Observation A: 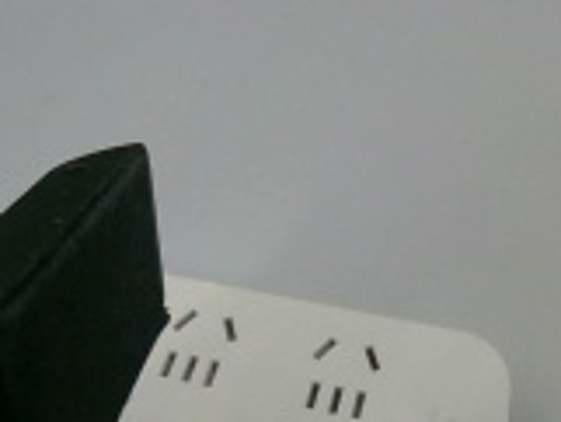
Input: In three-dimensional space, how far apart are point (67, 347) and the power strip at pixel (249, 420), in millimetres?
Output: The distance of point (67, 347) from the power strip at pixel (249, 420) is about 128 millimeters.
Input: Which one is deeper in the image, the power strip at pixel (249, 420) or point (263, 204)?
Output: Between point (263, 204) and the power strip at pixel (249, 420), the greater distance from the camera belongs to point (263, 204).
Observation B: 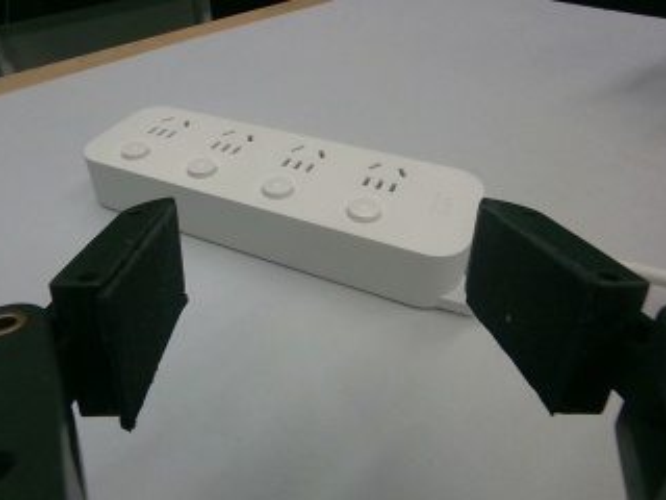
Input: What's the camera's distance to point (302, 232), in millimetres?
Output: Seen from the camera, point (302, 232) lies at a depth of 199 millimeters.
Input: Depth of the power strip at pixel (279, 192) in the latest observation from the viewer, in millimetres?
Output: From the lens, the power strip at pixel (279, 192) in the latest observation is about 206 millimeters away.
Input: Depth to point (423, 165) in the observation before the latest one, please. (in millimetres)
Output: The distance from the camera to point (423, 165) in the observation before the latest one comes out to 292 millimeters.
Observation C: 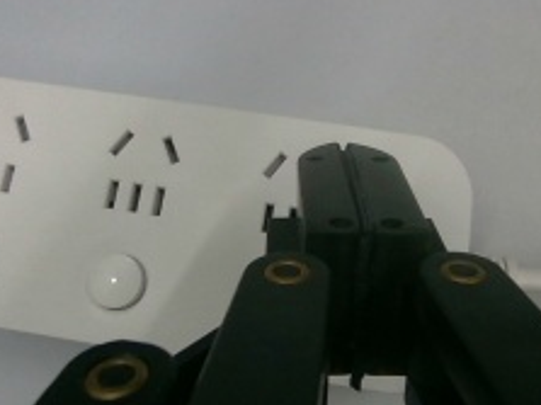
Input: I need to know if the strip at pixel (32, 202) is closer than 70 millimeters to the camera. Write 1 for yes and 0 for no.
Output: 0
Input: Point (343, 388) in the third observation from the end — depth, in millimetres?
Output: From the lens, point (343, 388) in the third observation from the end is about 207 millimeters away.
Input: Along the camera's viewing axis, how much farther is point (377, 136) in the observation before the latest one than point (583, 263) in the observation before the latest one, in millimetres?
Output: The depth of point (377, 136) in the observation before the latest one exceeds that of point (583, 263) in the observation before the latest one by 231 millimeters.
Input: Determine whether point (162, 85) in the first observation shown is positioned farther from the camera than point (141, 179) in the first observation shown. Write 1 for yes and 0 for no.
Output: 1
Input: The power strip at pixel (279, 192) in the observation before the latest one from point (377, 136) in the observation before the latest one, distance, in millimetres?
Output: The Euclidean distance from the power strip at pixel (279, 192) in the observation before the latest one to point (377, 136) in the observation before the latest one measures 131 millimeters.
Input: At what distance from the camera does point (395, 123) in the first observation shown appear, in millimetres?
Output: Point (395, 123) in the first observation shown sits 306 millimeters from the camera.
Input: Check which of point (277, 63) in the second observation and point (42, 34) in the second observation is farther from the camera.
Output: Seen from the camera, of point (277, 63) in the second observation and point (42, 34) in the second observation the further one is point (42, 34) in the second observation.
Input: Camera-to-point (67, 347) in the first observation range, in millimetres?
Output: Point (67, 347) in the first observation appears at a camera distance of 85 millimeters.
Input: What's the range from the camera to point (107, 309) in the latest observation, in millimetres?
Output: The camera depth at point (107, 309) in the latest observation is 138 millimeters.
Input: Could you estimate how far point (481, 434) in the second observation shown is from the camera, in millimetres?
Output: The depth of point (481, 434) in the second observation shown is 160 millimeters.
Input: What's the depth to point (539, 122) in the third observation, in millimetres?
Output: From the lens, point (539, 122) in the third observation is about 170 millimeters away.
